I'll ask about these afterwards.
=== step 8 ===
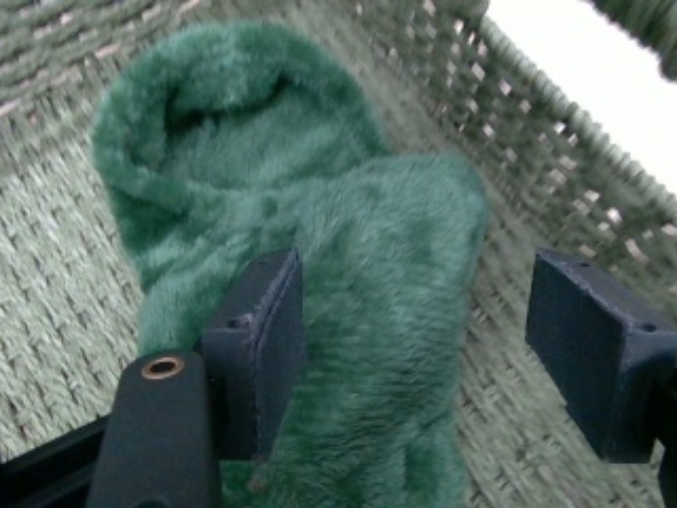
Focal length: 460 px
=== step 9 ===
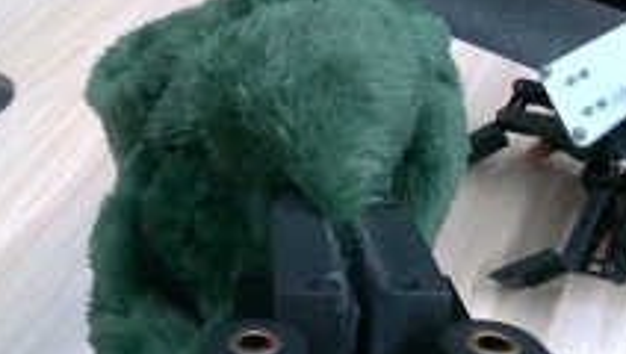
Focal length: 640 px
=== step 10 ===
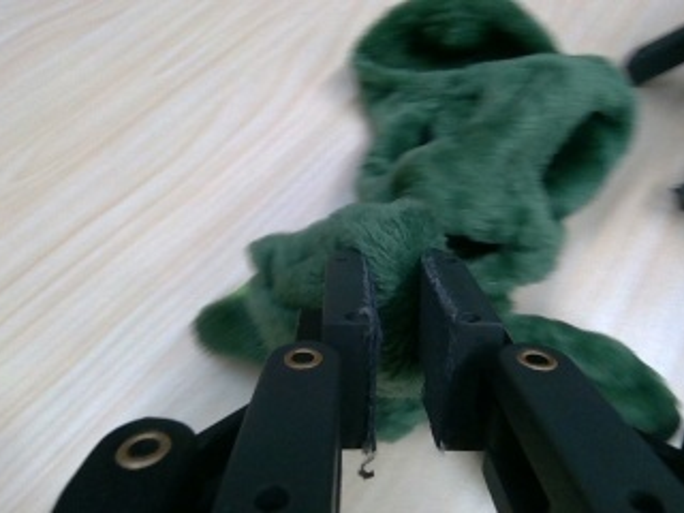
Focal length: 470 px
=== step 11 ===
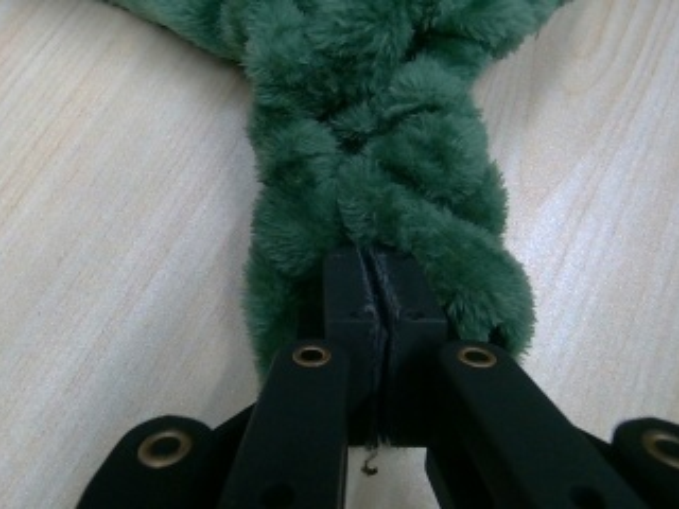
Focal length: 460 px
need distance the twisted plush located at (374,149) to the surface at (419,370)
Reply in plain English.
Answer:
The distance of the twisted plush located at (374,149) from the surface at (419,370) is about 4.4 cm.
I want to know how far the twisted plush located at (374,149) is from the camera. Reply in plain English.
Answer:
The camera is separated from the twisted plush located at (374,149) by 9.4 cm.
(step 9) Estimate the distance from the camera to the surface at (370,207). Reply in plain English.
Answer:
The range from the camera to the surface at (370,207) is 10.5 cm.
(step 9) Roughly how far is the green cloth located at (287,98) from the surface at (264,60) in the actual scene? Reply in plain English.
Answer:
Going straight from the green cloth located at (287,98) to the surface at (264,60) covers 1.0 cm.
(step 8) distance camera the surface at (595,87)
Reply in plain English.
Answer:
By my estimate, the surface at (595,87) is 19.9 cm from the camera.
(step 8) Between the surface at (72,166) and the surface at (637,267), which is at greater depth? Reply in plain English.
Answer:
Given the surface at (72,166) and the surface at (637,267), the farther one from the lens is the surface at (72,166).
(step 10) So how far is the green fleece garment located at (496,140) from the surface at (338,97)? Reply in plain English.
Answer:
In the real scene, the green fleece garment located at (496,140) and the surface at (338,97) are separated by 12.7 cm, point to point.
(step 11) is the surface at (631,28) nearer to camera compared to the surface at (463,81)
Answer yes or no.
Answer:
No
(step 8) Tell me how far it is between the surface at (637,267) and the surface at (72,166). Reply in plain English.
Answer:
The straight-line distance between the surface at (637,267) and the surface at (72,166) is 24.2 cm.
